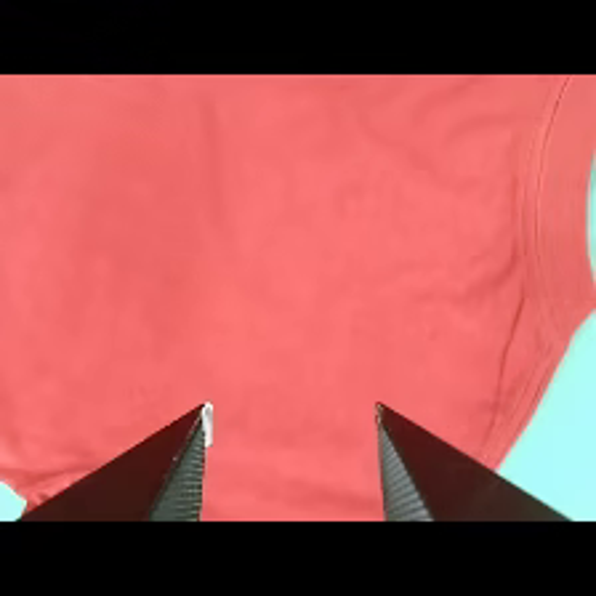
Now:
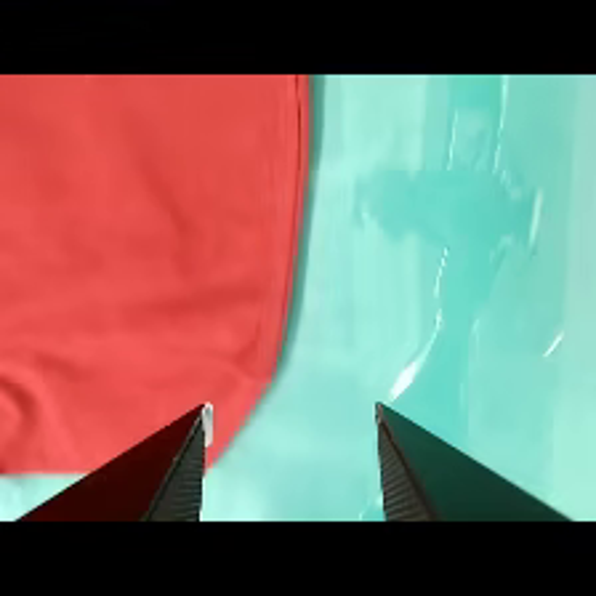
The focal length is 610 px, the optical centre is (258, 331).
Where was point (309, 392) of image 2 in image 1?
out of view
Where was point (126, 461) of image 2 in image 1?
on the gripper
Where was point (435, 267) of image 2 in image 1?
out of view
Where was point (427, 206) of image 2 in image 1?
out of view
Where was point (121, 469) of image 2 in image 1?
on the gripper
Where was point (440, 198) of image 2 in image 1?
out of view
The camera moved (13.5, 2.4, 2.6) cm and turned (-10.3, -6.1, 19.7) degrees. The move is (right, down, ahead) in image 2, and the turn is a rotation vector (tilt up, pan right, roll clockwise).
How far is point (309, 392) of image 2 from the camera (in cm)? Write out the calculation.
In image 1: out of view, so can't triangulate
Depth by eye: about 29.4 cm
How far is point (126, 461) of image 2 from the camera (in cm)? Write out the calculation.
In image 1: it moves with the camera, so can't triangulate
Depth by eye: about 12.7 cm
